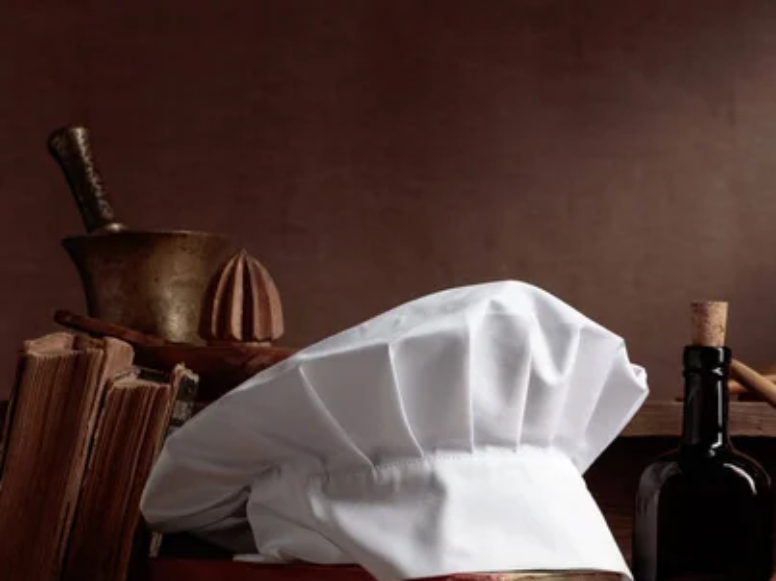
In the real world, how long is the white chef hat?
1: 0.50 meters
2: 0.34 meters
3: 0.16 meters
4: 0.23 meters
2
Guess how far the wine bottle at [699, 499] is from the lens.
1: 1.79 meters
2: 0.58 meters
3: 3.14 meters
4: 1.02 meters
1
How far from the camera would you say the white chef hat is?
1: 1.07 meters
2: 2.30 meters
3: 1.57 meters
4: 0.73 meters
3
